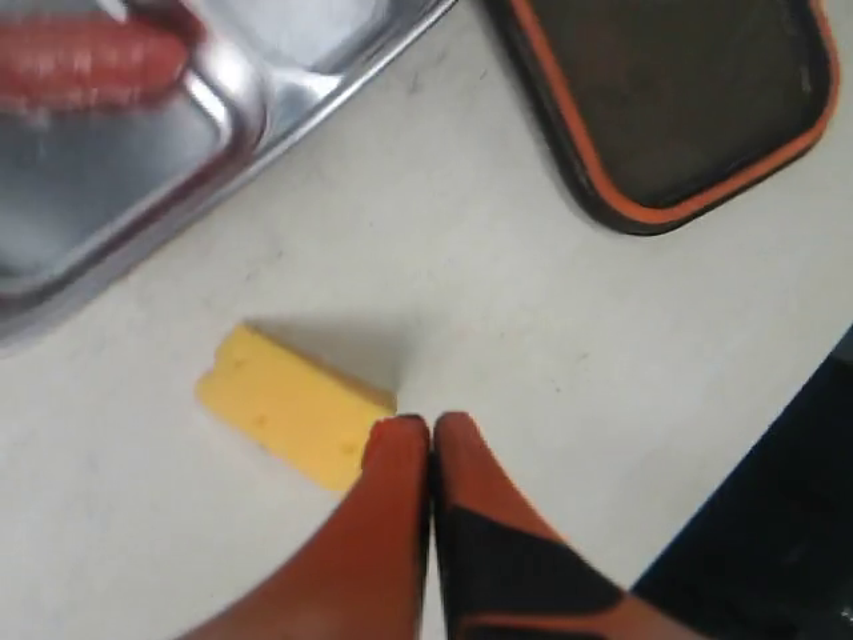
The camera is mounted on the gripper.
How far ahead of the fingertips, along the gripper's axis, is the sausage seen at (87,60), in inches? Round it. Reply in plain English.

Along where the gripper points, the separation between its tips and the sausage seen at (87,60) is 4 in.

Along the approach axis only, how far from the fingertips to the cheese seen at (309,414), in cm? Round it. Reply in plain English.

The approach depth from the fingertips to the cheese seen at (309,414) is about 9 cm.

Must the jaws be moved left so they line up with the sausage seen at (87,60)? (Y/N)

Y

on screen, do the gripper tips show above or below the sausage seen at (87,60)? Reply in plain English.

The gripper tips appear below the sausage seen at (87,60) in the photo.

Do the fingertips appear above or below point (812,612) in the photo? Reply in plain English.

In the photo, the fingertips are above point (812,612).

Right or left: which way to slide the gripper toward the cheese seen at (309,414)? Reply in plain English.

To center on the cheese seen at (309,414), the arm must translate left.

